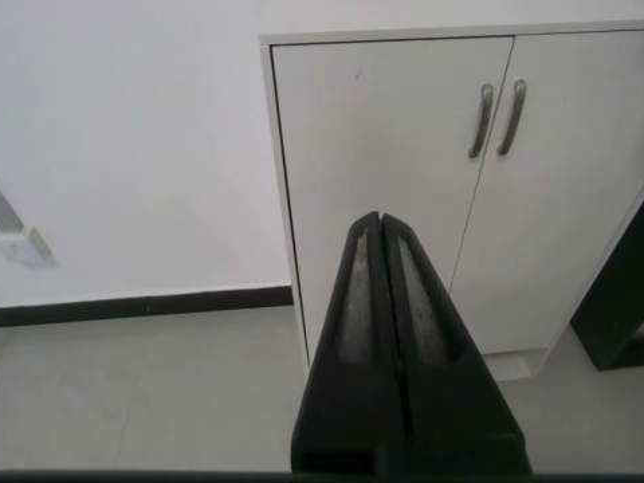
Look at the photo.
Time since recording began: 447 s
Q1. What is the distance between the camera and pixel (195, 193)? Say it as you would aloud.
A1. thirty-five inches

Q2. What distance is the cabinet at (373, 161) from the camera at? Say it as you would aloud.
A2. twenty-one inches

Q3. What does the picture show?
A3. A black gripper points toward a white two-door cabinet standing against a white wall on a pale floor.

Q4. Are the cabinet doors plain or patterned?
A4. Plain

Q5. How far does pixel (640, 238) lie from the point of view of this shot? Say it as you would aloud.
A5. thirty-two inches

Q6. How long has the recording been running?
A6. 447 seconds

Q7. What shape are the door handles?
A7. They are slim, gently curved bars.

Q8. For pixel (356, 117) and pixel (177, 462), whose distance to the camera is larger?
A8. pixel (177, 462)

